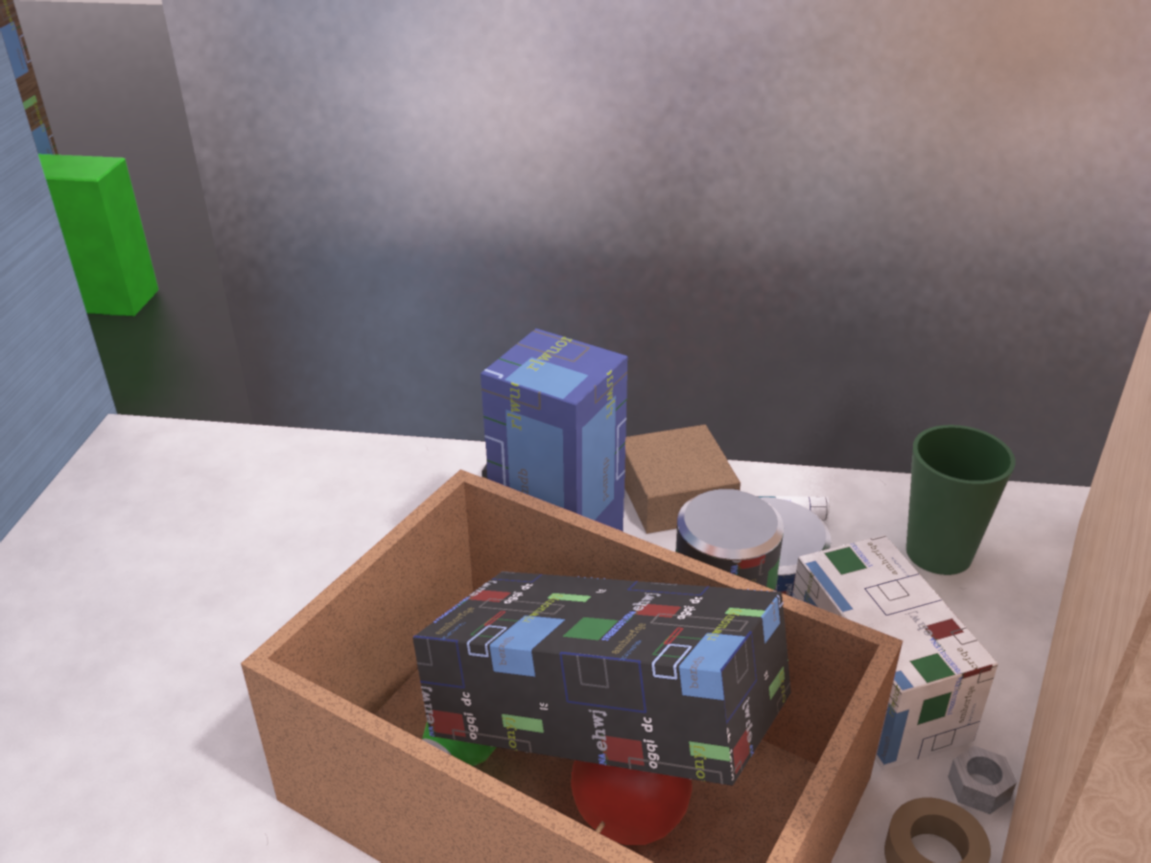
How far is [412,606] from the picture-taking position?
71.3 centimetres

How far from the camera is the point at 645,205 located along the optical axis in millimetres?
1134

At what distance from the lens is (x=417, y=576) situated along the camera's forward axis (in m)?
0.71

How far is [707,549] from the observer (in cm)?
66.5

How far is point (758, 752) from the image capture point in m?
0.69

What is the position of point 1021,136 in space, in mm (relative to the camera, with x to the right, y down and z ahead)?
(423, -279, 1043)

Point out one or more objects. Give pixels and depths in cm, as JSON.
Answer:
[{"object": "nut", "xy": [987, 769], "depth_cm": 67.0}]

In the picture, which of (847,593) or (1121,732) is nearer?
(1121,732)

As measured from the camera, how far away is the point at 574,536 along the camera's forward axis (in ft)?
2.26

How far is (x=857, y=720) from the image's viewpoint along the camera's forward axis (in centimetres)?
55.9

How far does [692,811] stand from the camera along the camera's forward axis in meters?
0.65

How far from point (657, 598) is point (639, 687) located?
0.249 ft

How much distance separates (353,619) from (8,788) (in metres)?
0.24

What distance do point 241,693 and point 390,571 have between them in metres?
0.15

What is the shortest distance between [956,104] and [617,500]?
0.56 m

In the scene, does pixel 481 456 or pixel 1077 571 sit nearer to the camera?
pixel 1077 571

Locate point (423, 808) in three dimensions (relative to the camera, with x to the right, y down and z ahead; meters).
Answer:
(-0.078, 0.194, 0.566)

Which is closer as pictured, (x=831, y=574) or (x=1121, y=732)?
(x=1121, y=732)
